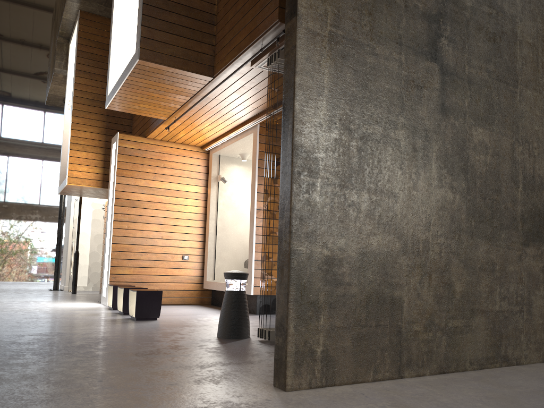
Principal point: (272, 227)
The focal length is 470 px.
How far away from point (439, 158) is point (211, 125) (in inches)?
195

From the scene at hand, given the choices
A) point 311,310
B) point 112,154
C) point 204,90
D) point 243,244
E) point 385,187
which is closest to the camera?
point 311,310

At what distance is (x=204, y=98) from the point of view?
6.32m

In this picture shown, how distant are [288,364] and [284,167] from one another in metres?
1.21

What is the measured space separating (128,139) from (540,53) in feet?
21.6

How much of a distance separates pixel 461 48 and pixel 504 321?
2.22 meters

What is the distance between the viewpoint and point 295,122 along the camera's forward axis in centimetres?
292

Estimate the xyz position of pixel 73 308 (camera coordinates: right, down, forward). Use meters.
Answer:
(-3.17, 1.29, 7.52)

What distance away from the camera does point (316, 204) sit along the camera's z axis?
2.96 meters

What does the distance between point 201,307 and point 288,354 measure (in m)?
5.84

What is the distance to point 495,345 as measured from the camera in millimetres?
3737

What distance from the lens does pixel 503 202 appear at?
390 cm

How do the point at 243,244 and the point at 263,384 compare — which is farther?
the point at 243,244

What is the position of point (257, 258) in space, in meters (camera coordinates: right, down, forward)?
(-0.22, 0.49, 7.36)

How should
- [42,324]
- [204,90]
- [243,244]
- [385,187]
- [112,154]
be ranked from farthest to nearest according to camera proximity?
[243,244]
[112,154]
[204,90]
[42,324]
[385,187]

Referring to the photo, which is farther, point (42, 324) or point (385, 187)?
point (42, 324)

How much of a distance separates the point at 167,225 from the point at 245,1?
467cm

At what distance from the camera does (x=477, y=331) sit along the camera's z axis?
143 inches

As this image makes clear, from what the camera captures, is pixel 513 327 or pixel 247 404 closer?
pixel 247 404

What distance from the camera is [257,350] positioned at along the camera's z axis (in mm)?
4174

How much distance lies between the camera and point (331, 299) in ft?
9.75

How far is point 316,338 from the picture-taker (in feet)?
9.51

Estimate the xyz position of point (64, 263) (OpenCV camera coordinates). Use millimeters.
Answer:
(-5631, 984, 12771)
